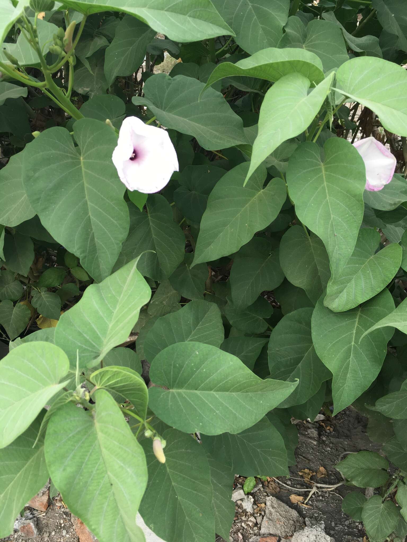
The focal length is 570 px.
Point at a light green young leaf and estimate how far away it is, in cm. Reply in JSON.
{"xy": [80, 192], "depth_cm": 57.1}
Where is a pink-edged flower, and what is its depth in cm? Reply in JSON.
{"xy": [144, 156], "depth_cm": 53.1}
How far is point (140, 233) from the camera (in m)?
0.729
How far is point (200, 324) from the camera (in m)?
0.679
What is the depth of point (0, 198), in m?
0.645
